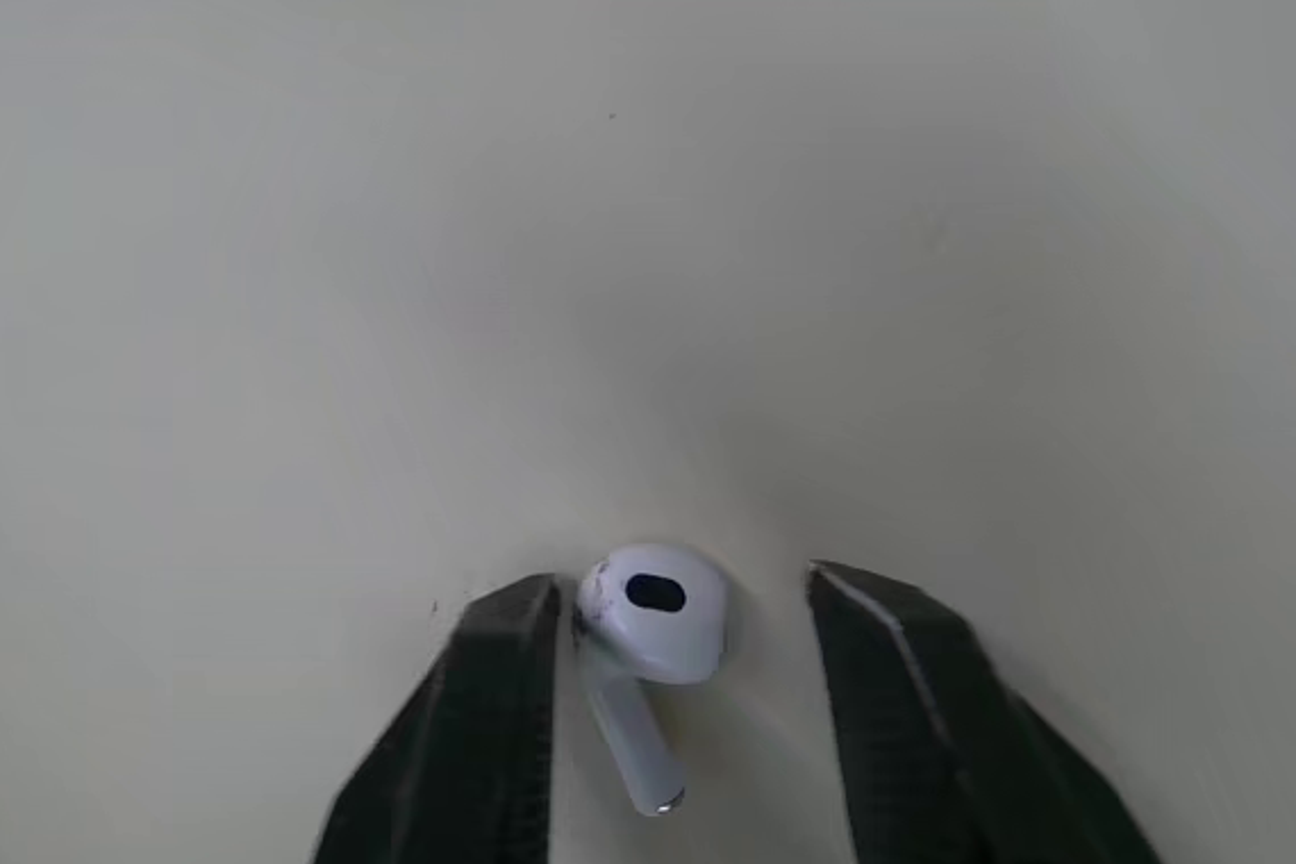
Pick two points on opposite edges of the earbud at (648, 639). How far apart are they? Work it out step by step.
Actual size: about 2.9 cm
Endpoints: (636, 805), (656, 546)
Size in pixels = sqrt((656 - 636)^2 + (805 - 546)^2) = 260 px
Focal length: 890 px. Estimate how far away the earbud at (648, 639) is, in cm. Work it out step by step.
Distance = focal length * actual size / size in pixels = 890 * 2.9 / 260 = 9.9 cm
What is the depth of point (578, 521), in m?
0.10
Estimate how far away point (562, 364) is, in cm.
10.1
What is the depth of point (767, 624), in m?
0.10
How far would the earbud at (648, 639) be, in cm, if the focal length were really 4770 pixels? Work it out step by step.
Distance = focal length * actual size / size in pixels = 4770 * 2.9 / 260 = 53.2 cm
